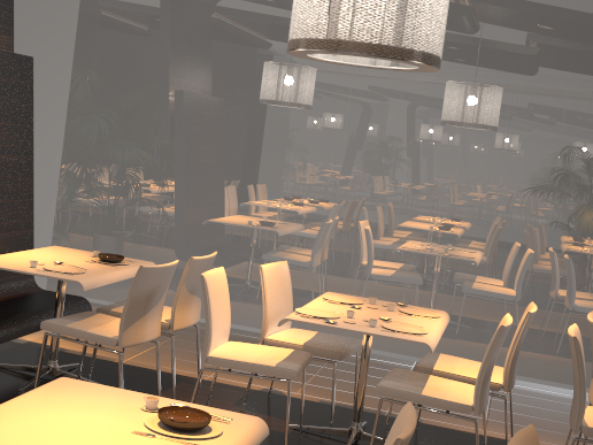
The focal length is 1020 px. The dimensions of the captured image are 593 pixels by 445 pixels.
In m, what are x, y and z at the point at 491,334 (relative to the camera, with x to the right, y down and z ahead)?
(1.47, 0.84, 7.84)

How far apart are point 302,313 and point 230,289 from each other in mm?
2925

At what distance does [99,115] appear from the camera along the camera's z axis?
27.7 feet

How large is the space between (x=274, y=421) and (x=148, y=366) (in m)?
1.25

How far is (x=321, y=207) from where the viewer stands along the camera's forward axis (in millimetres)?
8075

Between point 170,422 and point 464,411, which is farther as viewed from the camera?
point 464,411

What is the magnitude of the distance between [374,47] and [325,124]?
4193 millimetres

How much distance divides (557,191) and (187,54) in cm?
310

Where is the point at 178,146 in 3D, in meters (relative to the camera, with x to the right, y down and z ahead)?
(-0.97, -0.63, 8.31)

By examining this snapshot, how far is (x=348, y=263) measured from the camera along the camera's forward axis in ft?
26.4

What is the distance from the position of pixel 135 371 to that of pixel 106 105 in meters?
2.72

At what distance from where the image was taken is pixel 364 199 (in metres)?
8.00

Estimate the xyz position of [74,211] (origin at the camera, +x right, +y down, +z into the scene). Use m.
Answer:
(-1.89, -0.10, 8.55)

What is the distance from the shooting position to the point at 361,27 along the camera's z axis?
3.83m

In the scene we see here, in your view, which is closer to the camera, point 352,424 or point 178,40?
point 352,424

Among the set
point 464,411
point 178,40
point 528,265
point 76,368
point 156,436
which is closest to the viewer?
point 156,436

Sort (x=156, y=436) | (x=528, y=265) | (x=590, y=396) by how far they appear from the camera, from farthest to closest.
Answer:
(x=528, y=265)
(x=590, y=396)
(x=156, y=436)

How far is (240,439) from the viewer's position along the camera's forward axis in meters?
3.12

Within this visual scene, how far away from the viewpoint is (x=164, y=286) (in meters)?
5.71

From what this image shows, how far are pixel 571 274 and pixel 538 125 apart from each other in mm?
1125

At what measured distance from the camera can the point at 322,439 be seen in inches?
226

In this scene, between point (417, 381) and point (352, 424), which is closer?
point (417, 381)

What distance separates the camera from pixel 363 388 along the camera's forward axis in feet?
18.8
